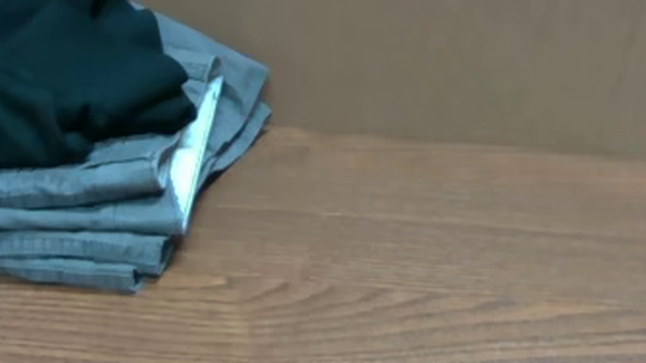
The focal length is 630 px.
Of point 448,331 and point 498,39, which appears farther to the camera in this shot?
point 498,39

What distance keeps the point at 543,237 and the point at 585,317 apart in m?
0.096

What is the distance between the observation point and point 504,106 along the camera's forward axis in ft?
1.939

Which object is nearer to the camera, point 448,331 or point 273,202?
point 448,331

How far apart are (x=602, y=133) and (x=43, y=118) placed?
1.597ft

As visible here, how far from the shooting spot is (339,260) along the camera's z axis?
0.426m

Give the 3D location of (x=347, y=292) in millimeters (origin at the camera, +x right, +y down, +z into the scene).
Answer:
(16, 71, 396)

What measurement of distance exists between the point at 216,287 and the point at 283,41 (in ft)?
0.882

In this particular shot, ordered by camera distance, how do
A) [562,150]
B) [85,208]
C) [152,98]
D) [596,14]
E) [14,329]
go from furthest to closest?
[562,150], [596,14], [152,98], [85,208], [14,329]

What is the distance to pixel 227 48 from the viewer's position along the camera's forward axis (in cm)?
56.5

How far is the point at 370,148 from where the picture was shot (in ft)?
1.934

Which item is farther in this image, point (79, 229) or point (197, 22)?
point (197, 22)

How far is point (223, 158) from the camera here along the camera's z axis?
21.11 inches

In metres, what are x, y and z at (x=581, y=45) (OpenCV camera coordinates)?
(0.235, -0.124, 0.557)

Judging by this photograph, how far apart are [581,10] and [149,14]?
363mm

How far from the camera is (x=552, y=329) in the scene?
369 millimetres

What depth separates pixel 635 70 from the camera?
0.563 metres

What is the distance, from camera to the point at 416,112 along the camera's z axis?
1.976 ft

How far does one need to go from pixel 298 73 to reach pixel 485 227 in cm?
23.3

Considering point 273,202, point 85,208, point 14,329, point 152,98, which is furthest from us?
point 273,202

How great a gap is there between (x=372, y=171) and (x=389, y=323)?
202mm

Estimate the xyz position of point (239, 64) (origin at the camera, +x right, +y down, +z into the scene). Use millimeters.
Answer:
(-72, -102, 562)

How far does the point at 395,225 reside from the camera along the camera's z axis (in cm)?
47.1
